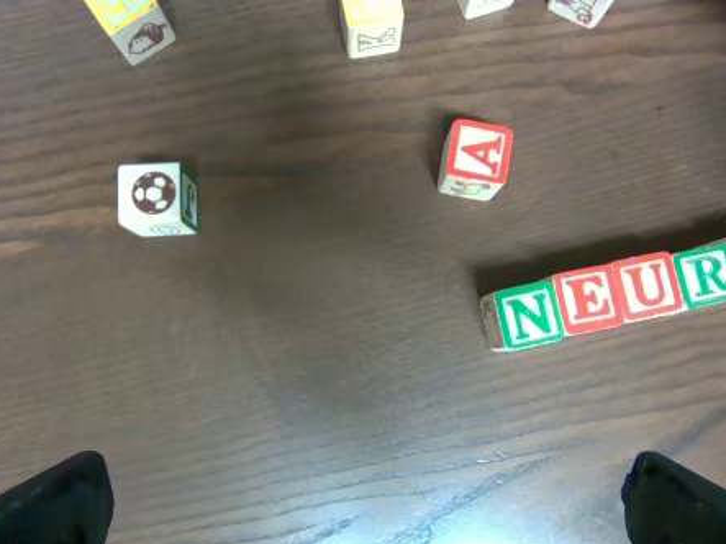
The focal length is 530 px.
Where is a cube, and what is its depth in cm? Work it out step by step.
Location: (382, 43)
Edge pixels: (344, 29), (402, 29)
Size in pixels = 402 - 344 = 58 px
Physical size ≈ 3.0 cm
Depth = focal length × physical size / size in pixels = 530 × 3.0 / 58 = 27.4 cm
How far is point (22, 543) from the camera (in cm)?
7.6
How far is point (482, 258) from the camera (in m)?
0.285
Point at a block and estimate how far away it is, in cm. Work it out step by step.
Location: (477, 149)
Edge pixels: (469, 197), (482, 123)
Size in pixels = √((482 - 469)² + (197 - 123)²) = 75 px
Physical size ≈ 3.7 cm
Depth = focal length × physical size / size in pixels = 530 × 3.7 / 75 = 26.1 cm
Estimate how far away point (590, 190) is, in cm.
29.0
